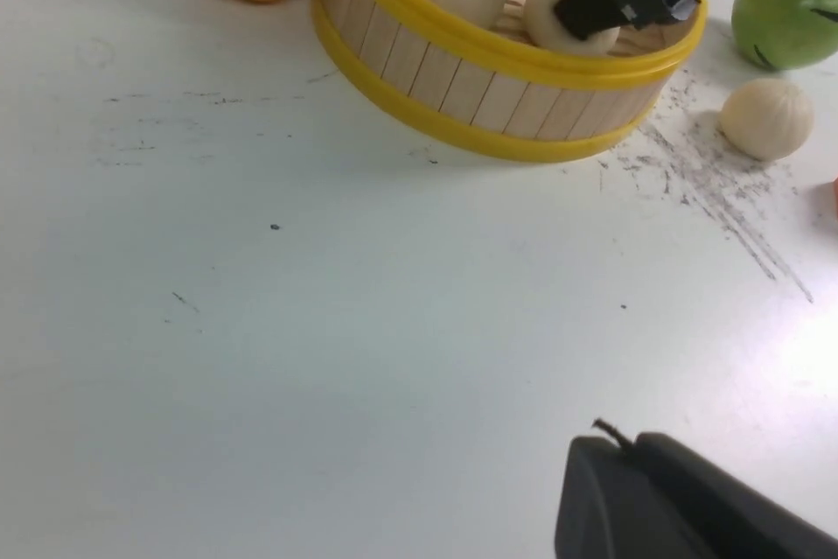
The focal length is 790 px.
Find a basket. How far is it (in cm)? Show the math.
Pixel: (516, 101)
Edges: (315, 29), (660, 89)
Size in pixels = sqrt((660 - 315)^2 + (89 - 29)^2) = 350 px
Actual size: about 19.2 cm
Depth = focal length * actual size / size in pixels = 790 * 19.2 / 350 = 43.3 cm
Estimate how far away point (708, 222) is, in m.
0.441
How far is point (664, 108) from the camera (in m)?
0.493
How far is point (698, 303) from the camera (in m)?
0.404
